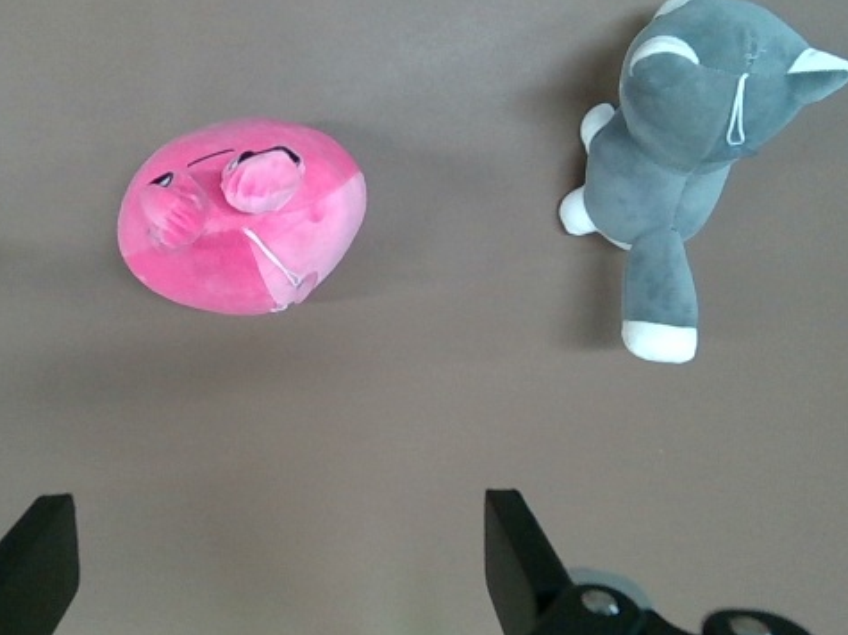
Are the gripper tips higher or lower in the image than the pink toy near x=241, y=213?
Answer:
lower
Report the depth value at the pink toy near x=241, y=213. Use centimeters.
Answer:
45.2 centimeters
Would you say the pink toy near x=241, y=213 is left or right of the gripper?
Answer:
left
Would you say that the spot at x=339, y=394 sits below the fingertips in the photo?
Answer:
no
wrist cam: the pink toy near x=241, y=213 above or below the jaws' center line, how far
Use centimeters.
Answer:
up by 5.2 centimeters
